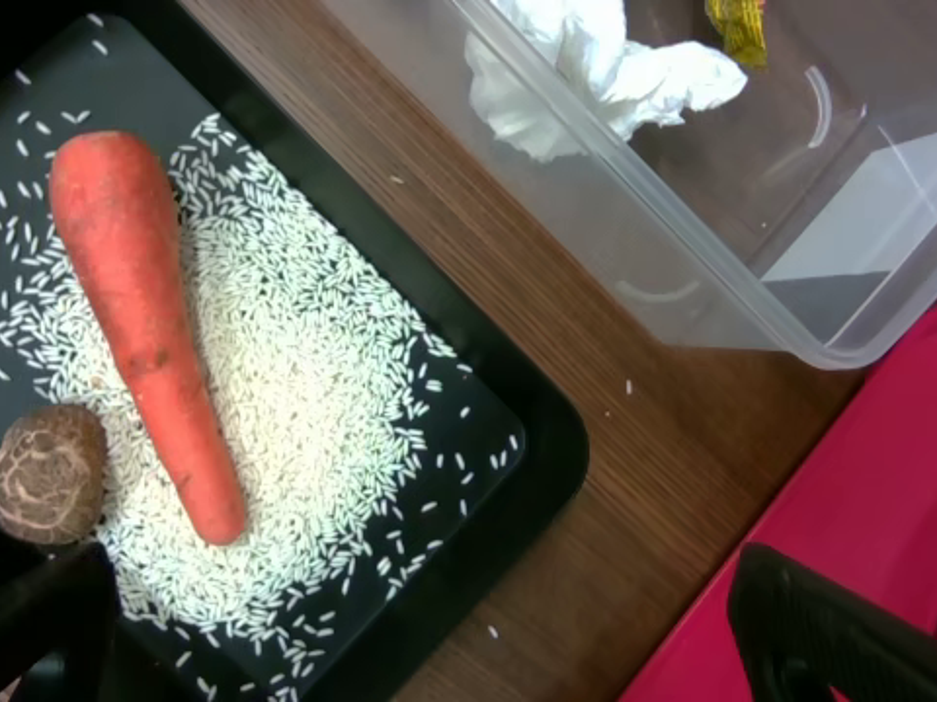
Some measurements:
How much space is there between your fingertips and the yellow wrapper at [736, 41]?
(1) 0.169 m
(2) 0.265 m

2

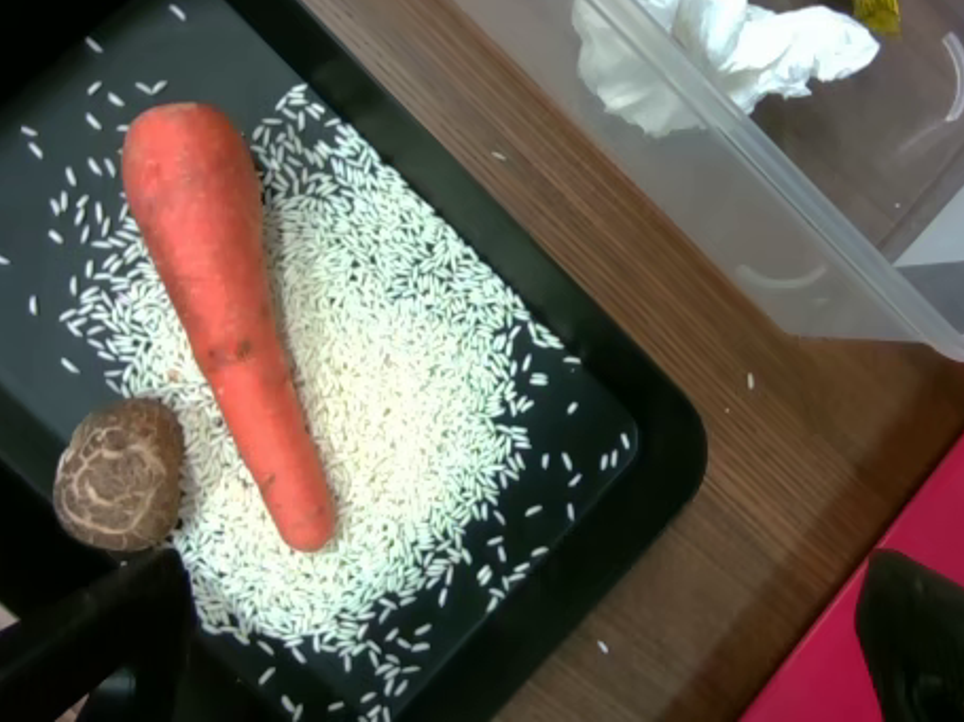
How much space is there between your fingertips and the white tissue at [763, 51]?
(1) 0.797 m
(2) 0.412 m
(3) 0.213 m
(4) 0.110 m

3

